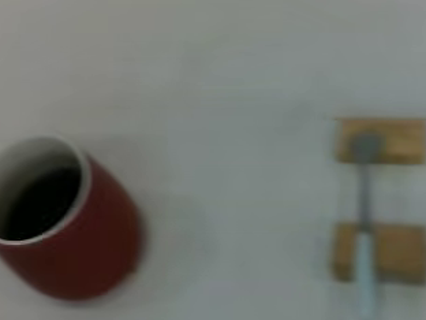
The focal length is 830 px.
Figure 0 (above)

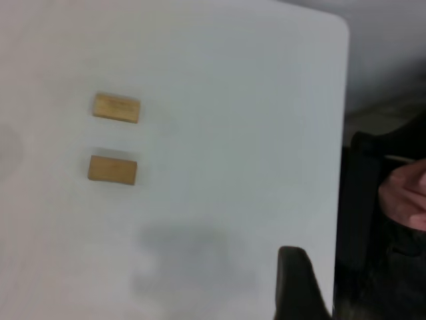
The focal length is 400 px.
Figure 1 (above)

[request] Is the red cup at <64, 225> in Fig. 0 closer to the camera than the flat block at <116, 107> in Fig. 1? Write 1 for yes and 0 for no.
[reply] 1
